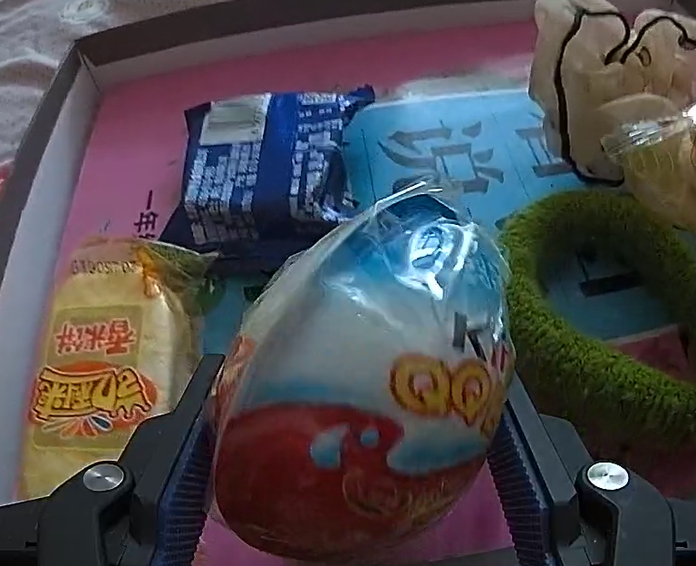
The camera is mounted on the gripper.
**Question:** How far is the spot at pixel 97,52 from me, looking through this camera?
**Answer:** 22.6 centimetres

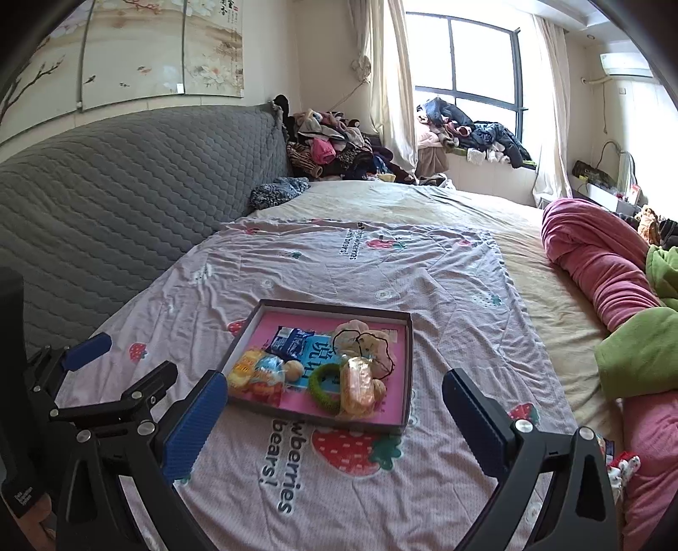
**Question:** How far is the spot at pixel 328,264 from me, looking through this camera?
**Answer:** 66.3 centimetres

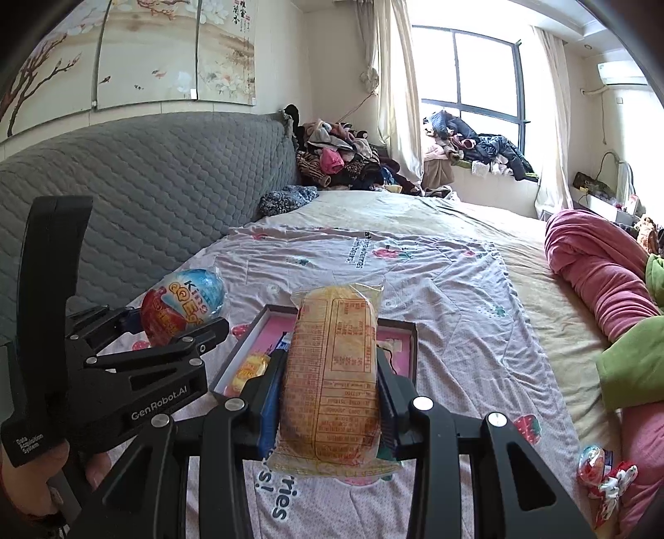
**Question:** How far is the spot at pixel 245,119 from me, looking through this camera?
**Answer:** 117.9 centimetres

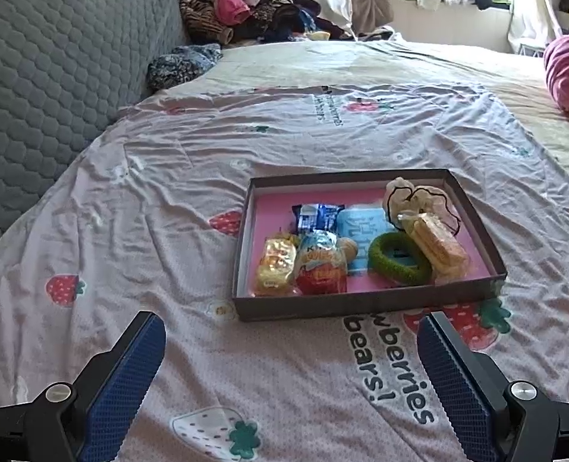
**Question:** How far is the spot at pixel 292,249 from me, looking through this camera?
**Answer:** 42.4 centimetres

